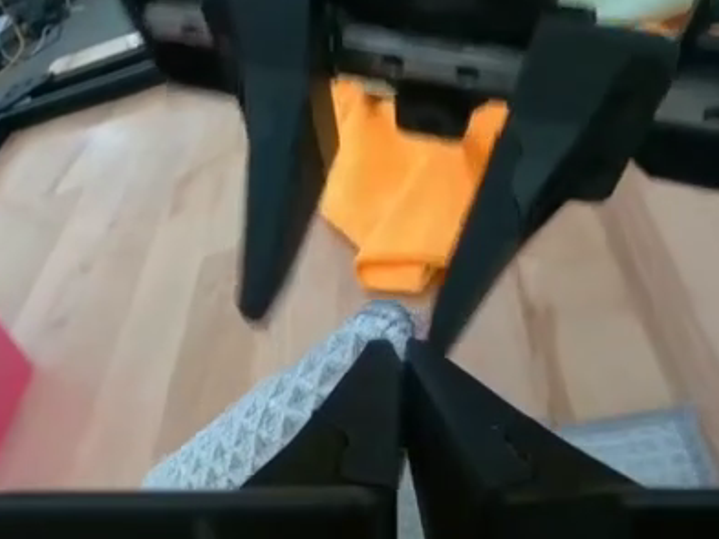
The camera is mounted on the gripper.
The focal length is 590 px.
Operator: Give me the range from the camera to the surface at (483, 21).
(1) 10.0 cm
(2) 21.5 cm
(3) 14.7 cm
Robot: 3
Operator: What's the distance from my viewpoint to the surface at (699, 437)?
(1) 5.5 cm
(2) 21.9 cm
(3) 10.9 cm
(4) 2.7 cm
Robot: 2
Operator: Could you tell me how far apart the surface at (558, 183) and the surface at (701, 101) really are?
(1) 9.1 cm
(2) 4.3 cm
Robot: 2
Operator: Kindly provide the distance between the surface at (483, 21) and the surface at (641, 311).
(1) 30.0 cm
(2) 16.8 cm
Robot: 2
Operator: From the camera's point of view, which is nearer: the surface at (683, 221) or the surface at (558, 183)?
(1) the surface at (558, 183)
(2) the surface at (683, 221)
Robot: 1
Operator: Estimate depth: the surface at (641, 311).
(1) 26.1 cm
(2) 17.7 cm
(3) 8.1 cm
(4) 11.9 cm
Robot: 1
Operator: The surface at (92, 477) is how far from the camera?
(1) 28.8 cm
(2) 17.1 cm
(3) 10.2 cm
Robot: 1
Operator: What's the z-distance of the surface at (701, 101) from the camera?
(1) 14.2 cm
(2) 63.8 cm
(3) 23.5 cm
(4) 38.7 cm
Robot: 1
